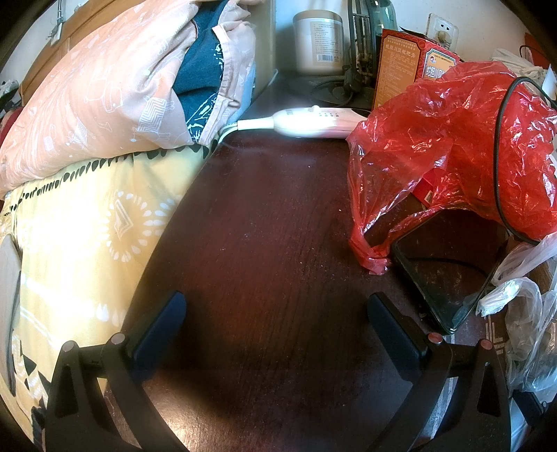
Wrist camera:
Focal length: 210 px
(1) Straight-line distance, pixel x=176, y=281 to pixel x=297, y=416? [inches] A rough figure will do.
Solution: 4in
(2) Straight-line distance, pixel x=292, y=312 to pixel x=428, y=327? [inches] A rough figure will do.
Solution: 3in
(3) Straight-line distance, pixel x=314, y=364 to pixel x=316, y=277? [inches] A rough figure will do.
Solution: 2in
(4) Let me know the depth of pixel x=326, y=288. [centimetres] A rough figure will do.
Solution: 11cm
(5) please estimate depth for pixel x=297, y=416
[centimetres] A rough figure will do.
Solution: 7cm
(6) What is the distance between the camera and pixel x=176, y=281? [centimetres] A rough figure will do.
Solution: 11cm
